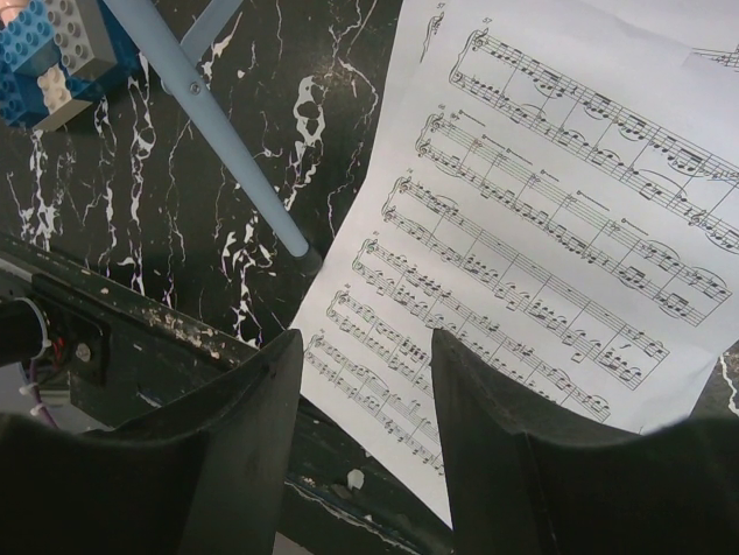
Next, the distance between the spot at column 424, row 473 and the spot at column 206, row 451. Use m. around 0.276 metres
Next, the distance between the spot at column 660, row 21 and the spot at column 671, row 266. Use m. around 0.114 metres
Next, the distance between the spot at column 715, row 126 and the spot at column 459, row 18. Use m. around 0.135 metres
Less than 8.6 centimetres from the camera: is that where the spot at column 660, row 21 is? no
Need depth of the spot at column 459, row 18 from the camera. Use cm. around 24.4 centimetres
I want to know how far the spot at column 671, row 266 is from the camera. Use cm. around 22.3 centimetres
